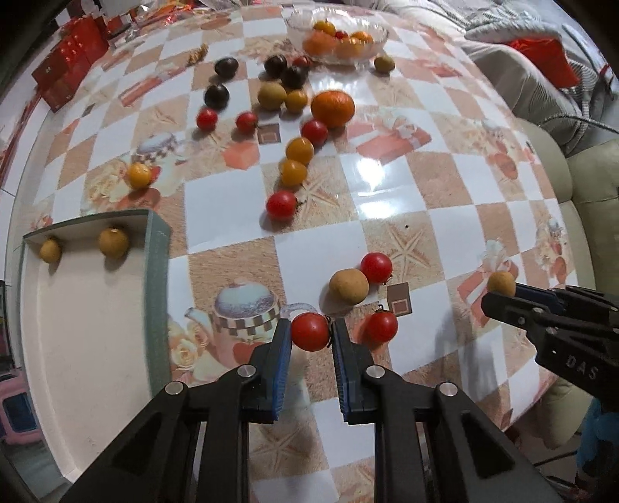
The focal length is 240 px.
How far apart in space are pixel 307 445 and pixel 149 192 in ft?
0.80

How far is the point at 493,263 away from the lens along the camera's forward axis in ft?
0.62

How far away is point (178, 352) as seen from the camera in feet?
0.48

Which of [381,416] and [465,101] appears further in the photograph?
[465,101]

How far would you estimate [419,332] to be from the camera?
16.9 cm

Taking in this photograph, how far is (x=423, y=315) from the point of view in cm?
17.2

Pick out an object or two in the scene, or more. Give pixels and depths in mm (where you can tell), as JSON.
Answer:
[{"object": "red cherry tomato", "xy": [309, 331], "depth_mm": 115}, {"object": "orange", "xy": [333, 108], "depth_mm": 166}, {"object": "grey-green box", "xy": [156, 278], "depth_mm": 139}, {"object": "tan fruit", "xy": [347, 285], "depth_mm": 148}, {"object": "beige sofa", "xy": [592, 166]}, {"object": "glass bowl", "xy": [371, 46]}]

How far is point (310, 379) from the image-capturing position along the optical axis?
0.15 meters

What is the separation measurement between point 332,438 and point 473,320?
0.16 metres

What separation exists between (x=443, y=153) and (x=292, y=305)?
0.704 feet

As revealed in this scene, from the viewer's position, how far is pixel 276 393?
7.3 cm

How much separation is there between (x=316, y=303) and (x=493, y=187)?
0.791ft

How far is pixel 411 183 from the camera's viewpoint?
0.19 m

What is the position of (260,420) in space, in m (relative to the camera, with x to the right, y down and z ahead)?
(-0.017, 0.052, 0.066)

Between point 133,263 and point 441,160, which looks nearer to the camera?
point 133,263

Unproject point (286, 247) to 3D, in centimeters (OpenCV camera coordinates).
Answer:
(-1.8, -1.2, 16.9)

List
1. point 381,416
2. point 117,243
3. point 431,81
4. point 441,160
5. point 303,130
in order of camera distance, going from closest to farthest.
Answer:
point 381,416 < point 117,243 < point 303,130 < point 441,160 < point 431,81

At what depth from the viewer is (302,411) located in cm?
14.9
